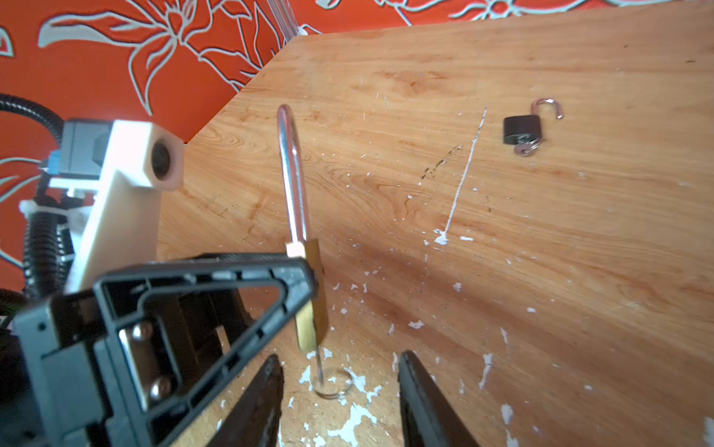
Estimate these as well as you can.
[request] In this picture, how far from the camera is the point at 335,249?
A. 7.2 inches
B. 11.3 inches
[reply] B.
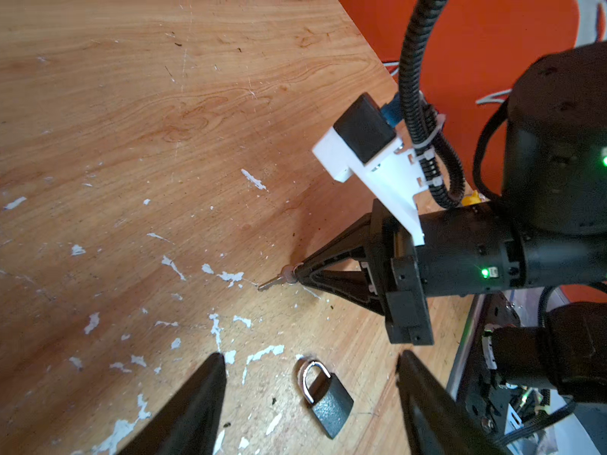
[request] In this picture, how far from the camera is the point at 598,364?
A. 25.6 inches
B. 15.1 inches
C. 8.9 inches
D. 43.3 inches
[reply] C.
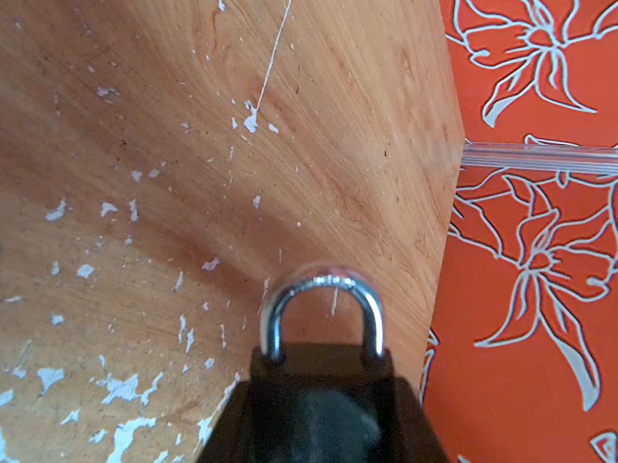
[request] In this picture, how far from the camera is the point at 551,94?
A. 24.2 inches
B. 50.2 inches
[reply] A.
